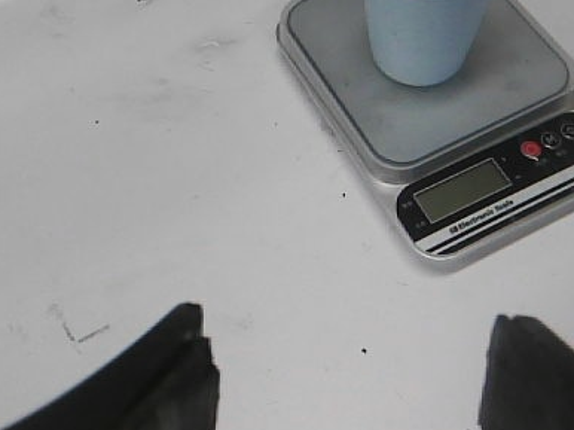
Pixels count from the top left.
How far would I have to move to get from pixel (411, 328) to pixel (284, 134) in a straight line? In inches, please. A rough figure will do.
About 6 inches.

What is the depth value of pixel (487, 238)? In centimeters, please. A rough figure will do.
About 39 centimeters.

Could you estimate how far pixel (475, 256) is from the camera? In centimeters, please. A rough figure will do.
About 40 centimeters.

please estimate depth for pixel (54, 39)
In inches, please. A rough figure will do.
About 20 inches.

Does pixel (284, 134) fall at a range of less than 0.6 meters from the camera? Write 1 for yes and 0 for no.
1

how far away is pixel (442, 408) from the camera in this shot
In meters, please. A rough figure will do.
About 0.36 meters.

